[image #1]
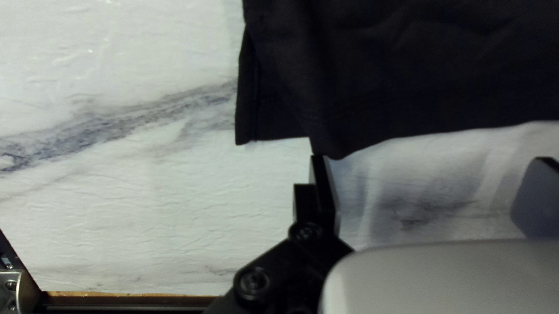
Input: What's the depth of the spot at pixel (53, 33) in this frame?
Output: Somewhere near 13.3 cm.
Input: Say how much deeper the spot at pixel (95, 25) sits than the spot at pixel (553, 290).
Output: Around 6.3 cm, I think.
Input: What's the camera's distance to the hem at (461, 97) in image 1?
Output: 14.8 cm from the camera.
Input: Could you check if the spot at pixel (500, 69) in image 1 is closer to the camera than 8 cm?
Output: Nope
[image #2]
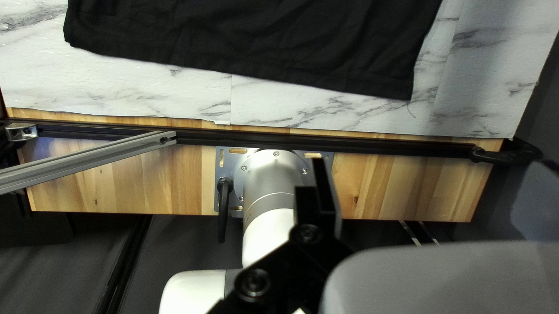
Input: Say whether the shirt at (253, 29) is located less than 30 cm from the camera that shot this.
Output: Nope
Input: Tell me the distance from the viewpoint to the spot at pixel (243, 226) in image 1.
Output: The depth is 19.4 cm.
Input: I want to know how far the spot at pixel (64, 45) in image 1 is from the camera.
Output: That's 13.5 cm.
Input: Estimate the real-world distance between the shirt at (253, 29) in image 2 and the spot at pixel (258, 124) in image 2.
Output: 13.5 cm or so.
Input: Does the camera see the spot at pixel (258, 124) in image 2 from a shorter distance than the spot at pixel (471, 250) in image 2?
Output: Nope
